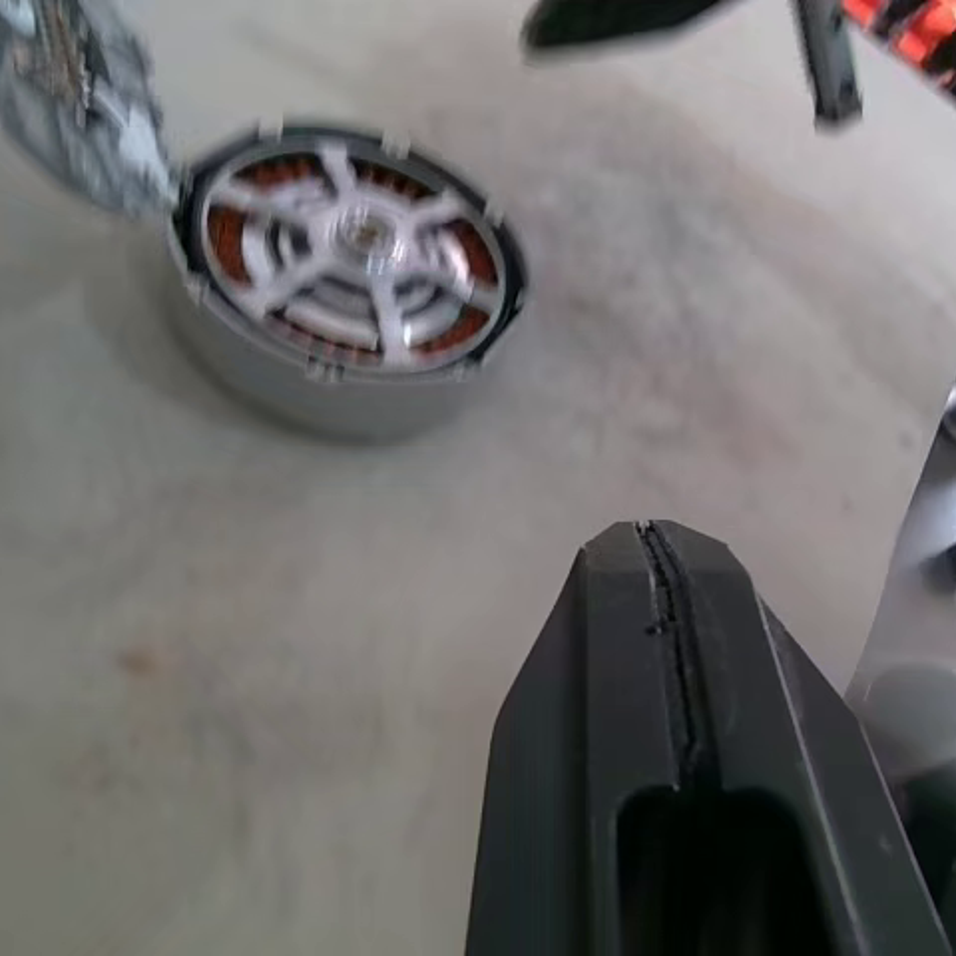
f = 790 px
I'd like to know the width of the motor housing located at [345, 267]. (Unit: cm) Just the number.
8.5
What's the distance to the motor housing located at [345, 267] from the camera position in cm? Just the number.
20.7
